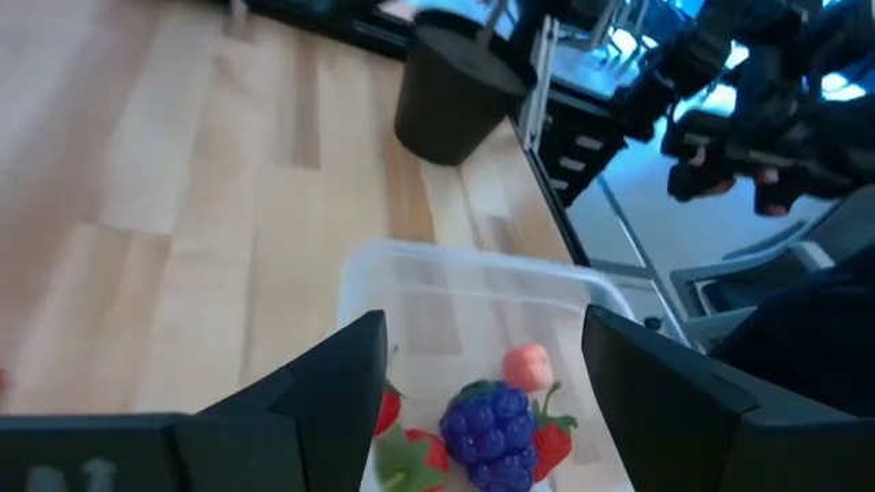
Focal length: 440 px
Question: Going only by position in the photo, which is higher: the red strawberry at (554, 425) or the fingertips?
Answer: In the photo, the fingertips appear higher than the red strawberry at (554, 425).

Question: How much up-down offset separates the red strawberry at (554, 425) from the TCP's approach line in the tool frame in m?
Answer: I'd say 0.119 m down.

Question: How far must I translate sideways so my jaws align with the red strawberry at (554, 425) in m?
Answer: That's 0.052 m to the right.

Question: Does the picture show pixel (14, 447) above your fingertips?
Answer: No.

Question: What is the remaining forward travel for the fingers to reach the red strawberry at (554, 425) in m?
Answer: Close to 0.100 m.

